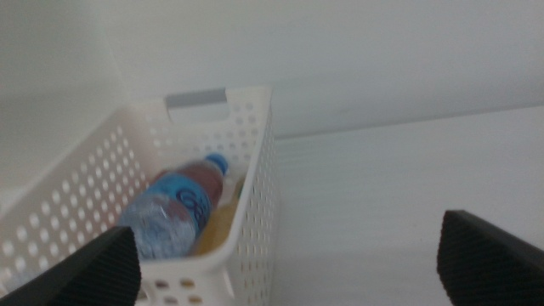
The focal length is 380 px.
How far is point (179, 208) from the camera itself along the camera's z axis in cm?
31.9

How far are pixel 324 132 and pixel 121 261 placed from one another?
1.805 feet

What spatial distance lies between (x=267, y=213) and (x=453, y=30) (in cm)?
39.6

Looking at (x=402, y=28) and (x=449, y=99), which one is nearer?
(x=402, y=28)

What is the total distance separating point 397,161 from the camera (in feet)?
1.60

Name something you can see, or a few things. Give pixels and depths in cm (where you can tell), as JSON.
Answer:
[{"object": "clear water bottle", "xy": [170, 212]}, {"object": "red can", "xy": [161, 178], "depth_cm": 35.7}, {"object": "grey handle", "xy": [195, 99], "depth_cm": 43.9}, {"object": "yellow bottle", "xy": [218, 229], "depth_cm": 34.0}, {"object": "dustbin", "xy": [254, 195], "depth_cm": 27.0}]

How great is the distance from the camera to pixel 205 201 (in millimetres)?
354

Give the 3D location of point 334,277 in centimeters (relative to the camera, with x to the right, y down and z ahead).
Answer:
(5.3, 11.2, 35.3)

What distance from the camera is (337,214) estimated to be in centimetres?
42.5

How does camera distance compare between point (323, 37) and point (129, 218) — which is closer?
point (129, 218)

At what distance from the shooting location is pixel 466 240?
0.10m

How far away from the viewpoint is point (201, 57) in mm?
582

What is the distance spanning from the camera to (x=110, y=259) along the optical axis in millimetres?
101

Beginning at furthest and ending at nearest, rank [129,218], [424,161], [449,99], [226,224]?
1. [449,99]
2. [424,161]
3. [226,224]
4. [129,218]

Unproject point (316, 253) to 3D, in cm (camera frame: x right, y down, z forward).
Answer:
(4.0, 9.8, 38.1)

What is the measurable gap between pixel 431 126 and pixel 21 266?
0.50 m

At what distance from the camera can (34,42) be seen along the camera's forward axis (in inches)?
22.83

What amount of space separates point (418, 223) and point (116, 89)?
48.9 cm
